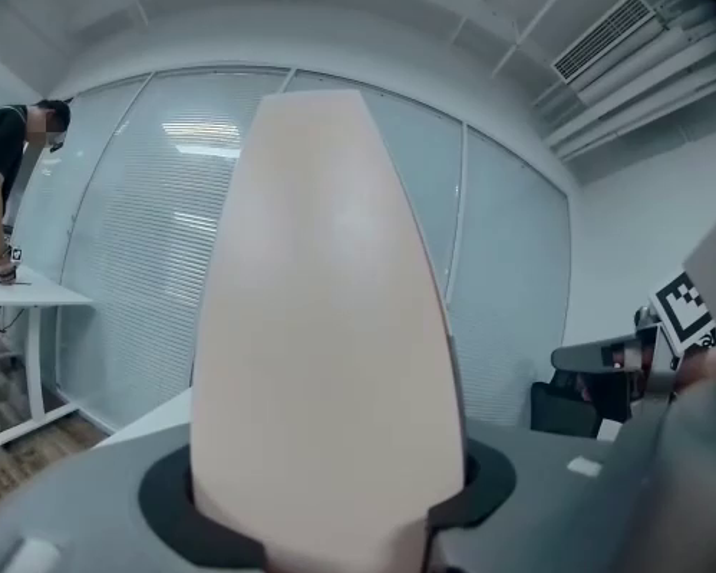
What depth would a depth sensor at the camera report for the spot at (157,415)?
263 mm.
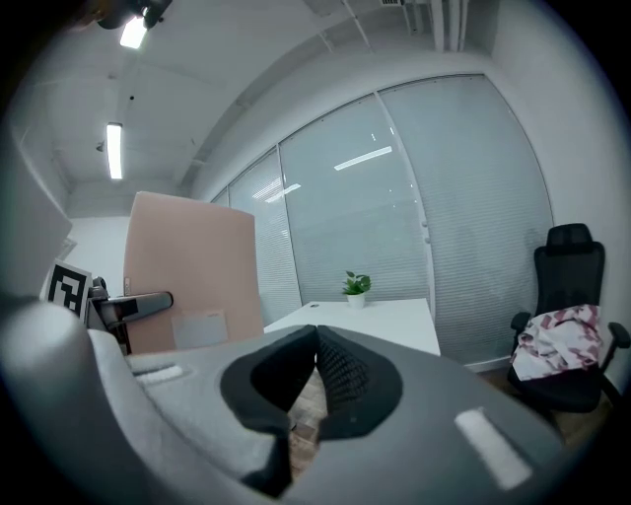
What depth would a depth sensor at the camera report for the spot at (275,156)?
1499 mm.
